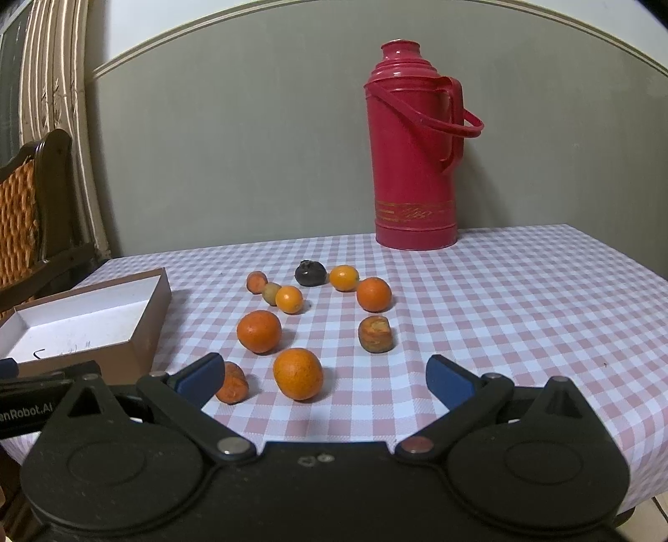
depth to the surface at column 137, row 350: 24 centimetres
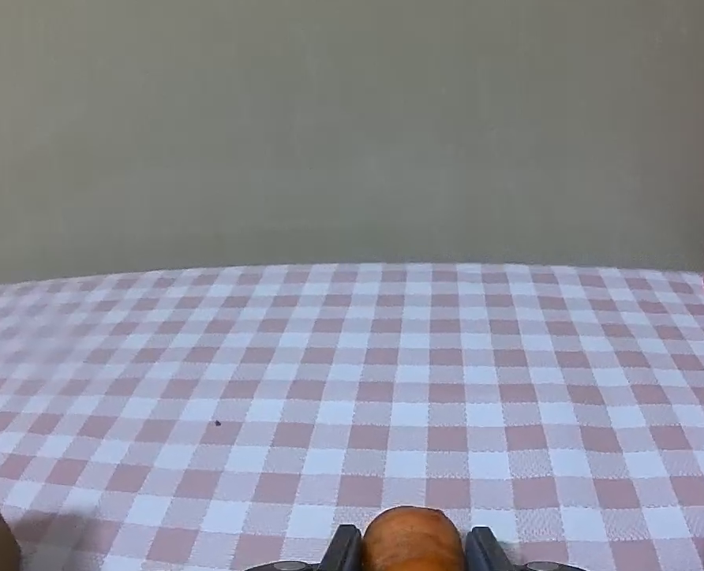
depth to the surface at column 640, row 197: 36 centimetres
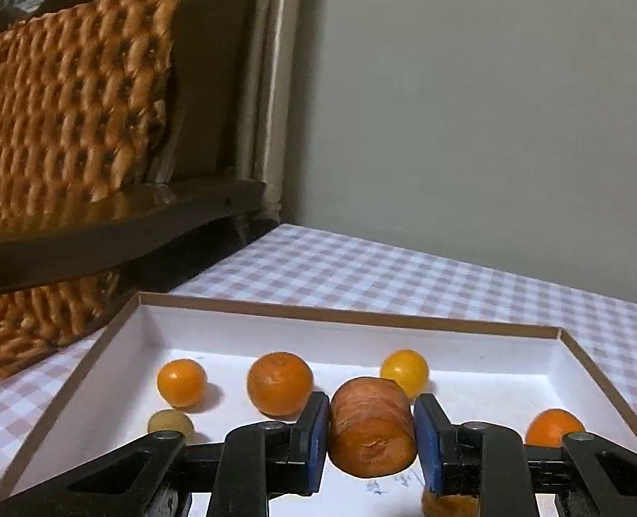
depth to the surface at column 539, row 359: 34 centimetres
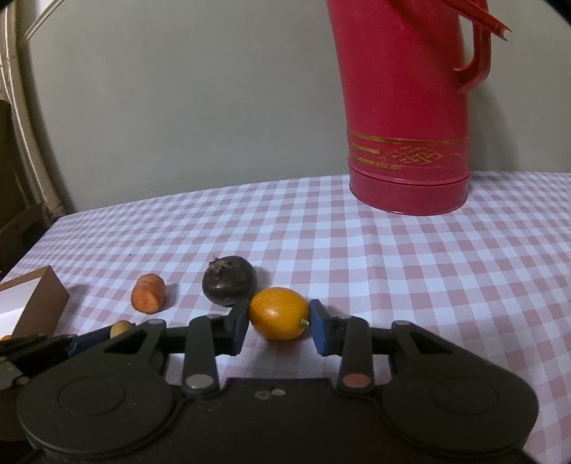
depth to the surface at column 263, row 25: 28 centimetres
